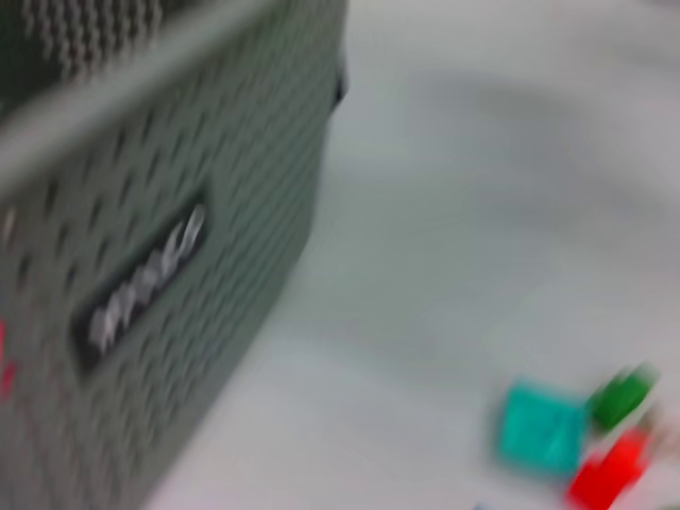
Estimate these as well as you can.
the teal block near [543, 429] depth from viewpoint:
267 millimeters
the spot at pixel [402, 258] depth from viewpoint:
347 millimeters
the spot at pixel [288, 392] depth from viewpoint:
277 millimeters
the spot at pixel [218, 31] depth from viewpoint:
153 millimeters
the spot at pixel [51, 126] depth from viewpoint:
117 millimeters
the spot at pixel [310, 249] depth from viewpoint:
345 millimeters
